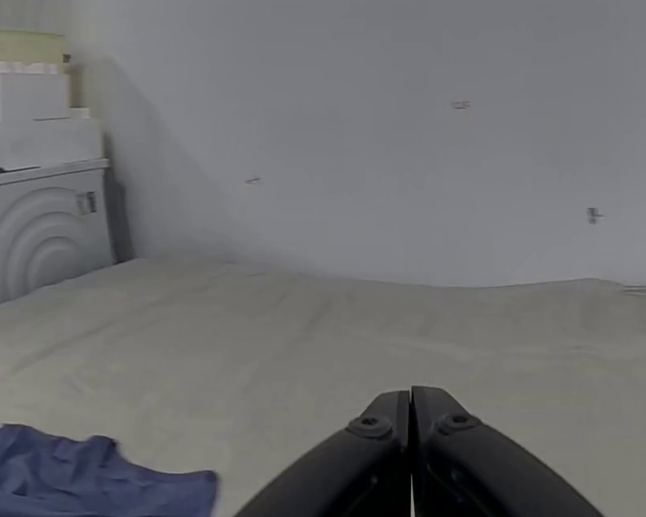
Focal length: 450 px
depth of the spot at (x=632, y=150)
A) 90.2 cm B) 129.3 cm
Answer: A
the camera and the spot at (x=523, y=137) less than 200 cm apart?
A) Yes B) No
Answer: A
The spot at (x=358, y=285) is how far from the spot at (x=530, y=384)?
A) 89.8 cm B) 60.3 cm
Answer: B
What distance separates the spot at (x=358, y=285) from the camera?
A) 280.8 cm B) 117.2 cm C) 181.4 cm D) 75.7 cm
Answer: B
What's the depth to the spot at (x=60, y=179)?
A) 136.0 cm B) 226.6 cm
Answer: A
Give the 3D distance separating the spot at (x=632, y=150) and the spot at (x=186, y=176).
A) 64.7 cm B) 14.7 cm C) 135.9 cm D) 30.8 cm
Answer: C
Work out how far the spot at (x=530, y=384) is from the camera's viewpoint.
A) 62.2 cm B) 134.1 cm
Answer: A
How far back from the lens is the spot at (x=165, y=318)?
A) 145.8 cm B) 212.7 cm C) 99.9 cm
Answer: C
